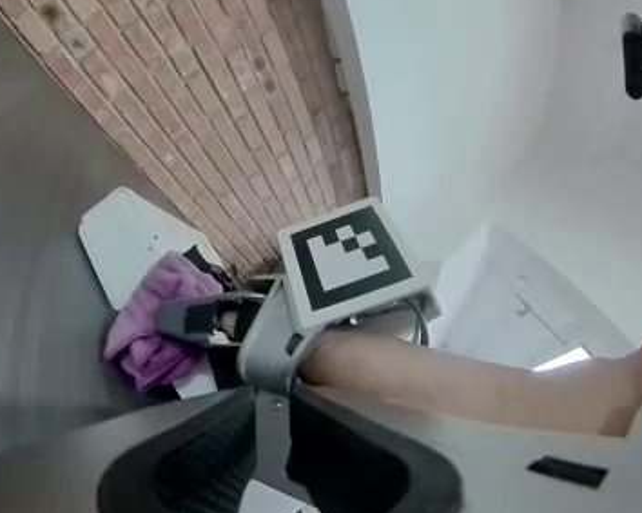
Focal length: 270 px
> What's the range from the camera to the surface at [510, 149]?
around 1.63m
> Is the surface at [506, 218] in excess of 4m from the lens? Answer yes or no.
no
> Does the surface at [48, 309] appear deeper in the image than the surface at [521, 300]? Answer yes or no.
no
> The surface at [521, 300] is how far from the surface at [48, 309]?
around 3.77m
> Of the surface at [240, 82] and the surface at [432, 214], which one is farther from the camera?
the surface at [432, 214]
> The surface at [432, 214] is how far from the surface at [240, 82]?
around 1.20m
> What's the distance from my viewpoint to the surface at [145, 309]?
around 0.20m
